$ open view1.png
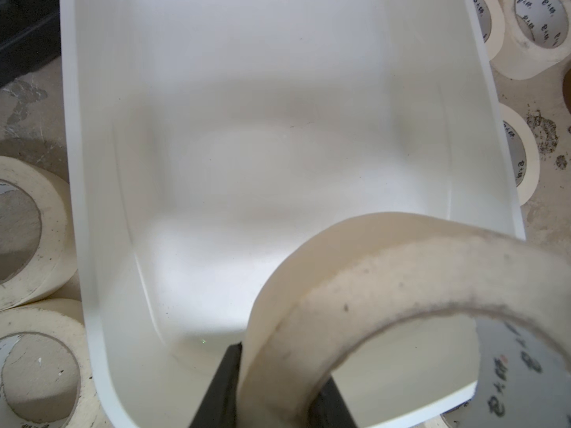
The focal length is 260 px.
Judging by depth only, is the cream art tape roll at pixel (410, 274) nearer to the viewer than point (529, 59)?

Yes.

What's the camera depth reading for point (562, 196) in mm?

358

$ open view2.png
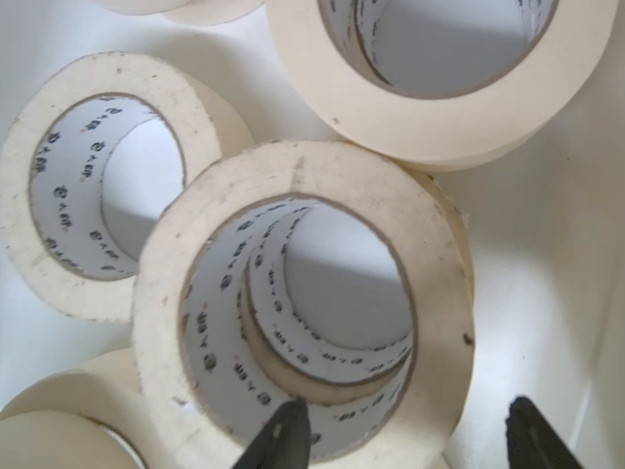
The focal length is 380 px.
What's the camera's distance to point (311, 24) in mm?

128

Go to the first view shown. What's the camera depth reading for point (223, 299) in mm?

252

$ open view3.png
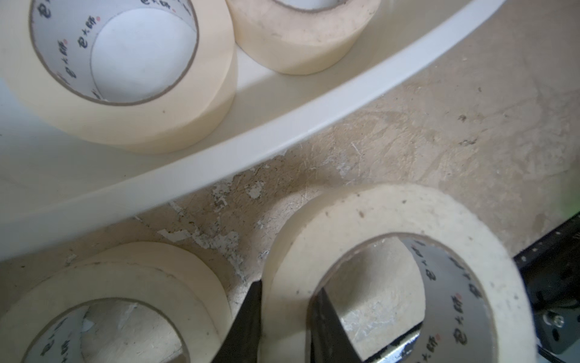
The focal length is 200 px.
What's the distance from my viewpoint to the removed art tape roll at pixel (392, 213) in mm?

80

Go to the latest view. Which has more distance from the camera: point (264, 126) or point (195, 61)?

point (195, 61)

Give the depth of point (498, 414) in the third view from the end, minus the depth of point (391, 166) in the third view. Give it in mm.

-80

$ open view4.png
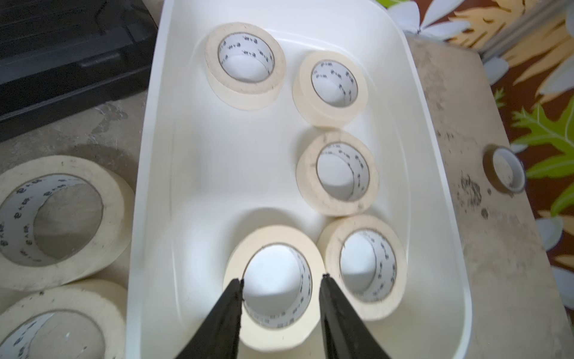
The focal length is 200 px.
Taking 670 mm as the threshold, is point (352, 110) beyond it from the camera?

No.

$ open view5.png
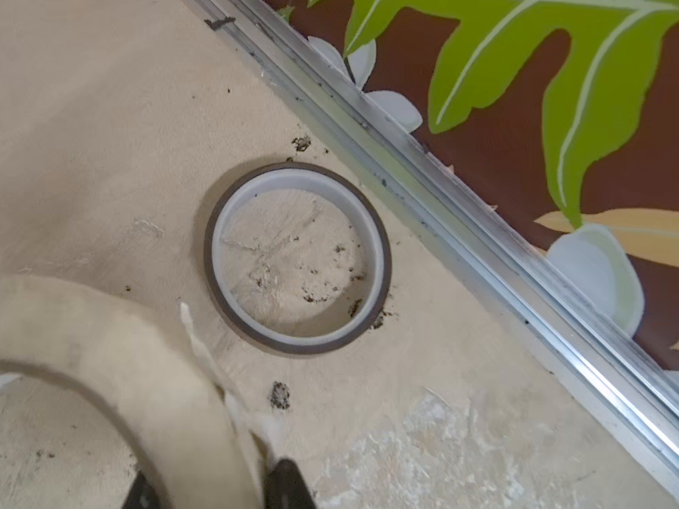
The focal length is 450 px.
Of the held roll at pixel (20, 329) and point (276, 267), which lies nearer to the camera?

held roll at pixel (20, 329)

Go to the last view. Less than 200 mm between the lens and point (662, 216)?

No.

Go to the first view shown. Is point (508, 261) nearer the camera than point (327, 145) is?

Yes.

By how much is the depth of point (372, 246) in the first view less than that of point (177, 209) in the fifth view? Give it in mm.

162

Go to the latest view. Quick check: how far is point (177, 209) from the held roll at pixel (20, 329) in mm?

157

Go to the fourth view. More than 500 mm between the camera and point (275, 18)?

No.

